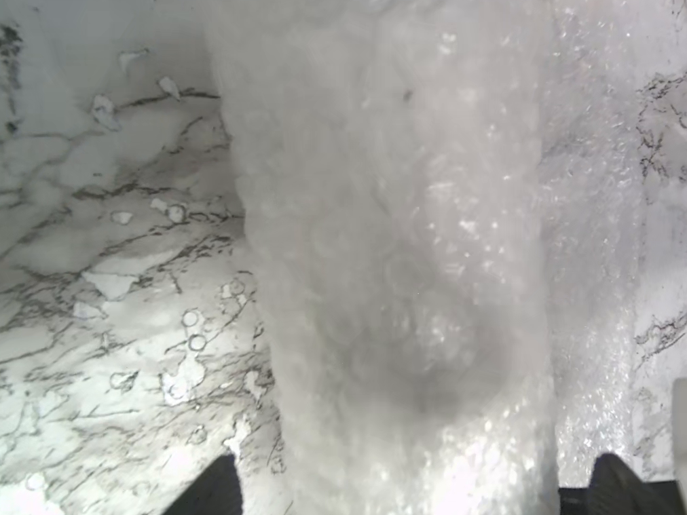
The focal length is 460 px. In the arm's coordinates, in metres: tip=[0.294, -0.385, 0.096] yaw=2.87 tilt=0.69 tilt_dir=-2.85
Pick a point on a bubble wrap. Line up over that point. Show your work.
Bubble wrap: at (434, 456)
Where the gripper would land: (374, 447)
Gap right in the picture ≈ 0.012 m
Gap up in the picture ≈ -0.004 m
Picture right, in the arm's axes = (cos(yaw), sin(yaw)) = (cos(2.87), sin(2.87)) = (-0.963, 0.268)
Picture up, in the arm's axes = (-sin(yaw), cos(yaw)) = (-0.268, -0.963)
Move = gap right * picture right + gap up * picture up = 0.012 * (-0.963, 0.268) + (-0.004) * (-0.268, -0.963) = (-0.010, 0.007) m
Goal = tip + move = (0.294, -0.385) + (-0.010, 0.007) = (0.284, -0.378) m
Distance to move = sqrt((-0.010)^2 + 0.007^2) = 0.012 m
Lined up before the move (within 0.02 m)? 0.012 < 0.02, so yes
